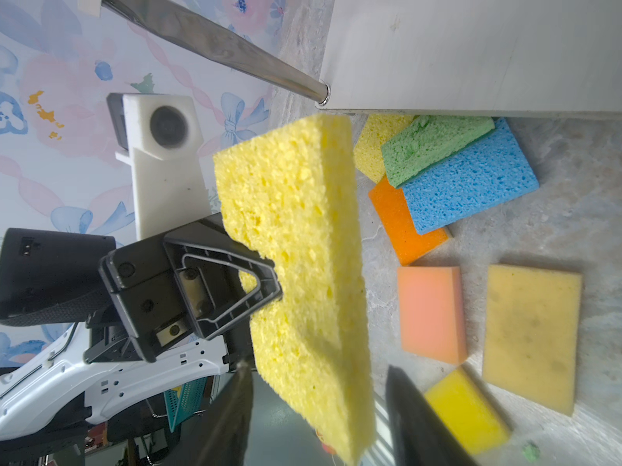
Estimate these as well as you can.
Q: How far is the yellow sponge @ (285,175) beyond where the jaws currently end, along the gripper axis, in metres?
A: 0.03 m
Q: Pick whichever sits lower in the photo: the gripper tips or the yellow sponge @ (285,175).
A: the gripper tips
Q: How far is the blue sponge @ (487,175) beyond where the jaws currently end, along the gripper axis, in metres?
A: 0.21 m
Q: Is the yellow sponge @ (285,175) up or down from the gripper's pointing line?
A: up
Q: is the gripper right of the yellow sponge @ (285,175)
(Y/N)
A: Y
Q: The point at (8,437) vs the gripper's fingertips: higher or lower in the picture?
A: lower
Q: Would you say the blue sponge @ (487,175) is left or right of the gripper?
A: right
